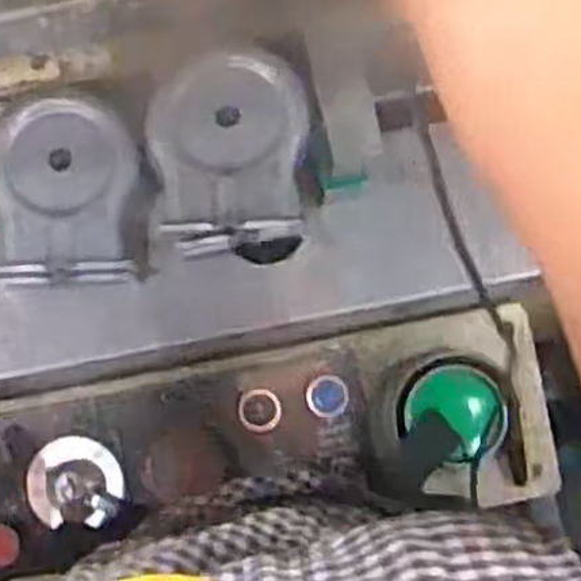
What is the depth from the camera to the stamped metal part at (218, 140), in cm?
60.6
